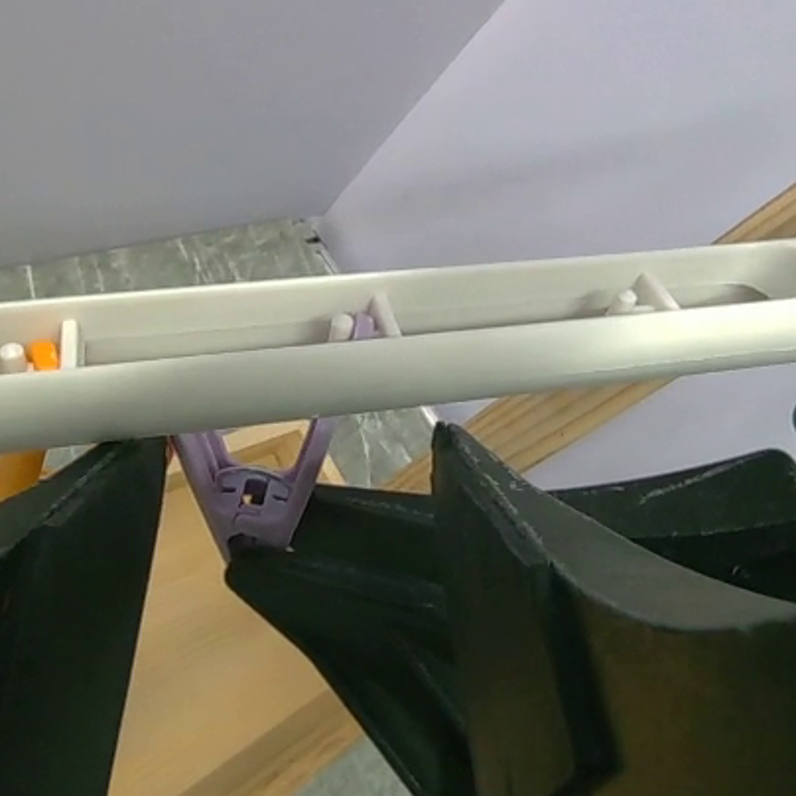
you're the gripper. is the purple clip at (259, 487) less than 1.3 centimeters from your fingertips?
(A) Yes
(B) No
B
